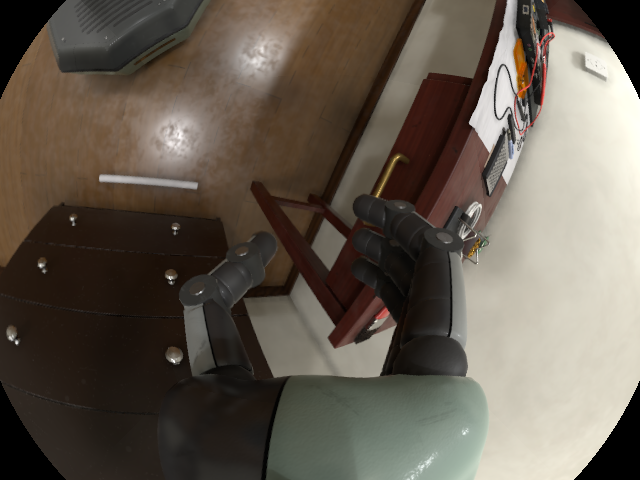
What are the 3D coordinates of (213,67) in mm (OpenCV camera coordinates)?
(-364, -589, 482)

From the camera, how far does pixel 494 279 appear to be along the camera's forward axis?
1.390ft

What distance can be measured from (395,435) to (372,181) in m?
0.847

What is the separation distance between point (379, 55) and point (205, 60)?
2.506ft

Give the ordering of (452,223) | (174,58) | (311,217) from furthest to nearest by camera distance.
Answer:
(311,217), (174,58), (452,223)

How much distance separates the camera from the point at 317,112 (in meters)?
0.773

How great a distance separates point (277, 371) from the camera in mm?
773

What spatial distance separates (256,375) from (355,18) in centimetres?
127.4

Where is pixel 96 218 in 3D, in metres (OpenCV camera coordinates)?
(-0.757, -0.073, 0.420)

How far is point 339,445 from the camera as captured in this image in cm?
1.9

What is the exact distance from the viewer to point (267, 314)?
3.414 feet

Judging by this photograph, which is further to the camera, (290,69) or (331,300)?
(290,69)

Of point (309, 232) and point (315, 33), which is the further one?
point (309, 232)

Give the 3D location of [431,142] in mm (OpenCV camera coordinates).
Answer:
(156, -137, 245)

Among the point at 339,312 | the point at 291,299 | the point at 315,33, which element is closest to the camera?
the point at 339,312

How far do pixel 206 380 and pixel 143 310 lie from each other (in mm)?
466

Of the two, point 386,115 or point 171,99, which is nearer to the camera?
point 171,99

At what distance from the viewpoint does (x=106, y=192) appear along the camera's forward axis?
19.46 inches

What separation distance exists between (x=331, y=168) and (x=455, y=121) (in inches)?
31.23

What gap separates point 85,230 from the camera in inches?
14.10

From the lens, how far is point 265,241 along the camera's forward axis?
0.124 meters

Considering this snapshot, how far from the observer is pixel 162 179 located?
1.972ft

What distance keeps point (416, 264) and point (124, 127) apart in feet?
2.917
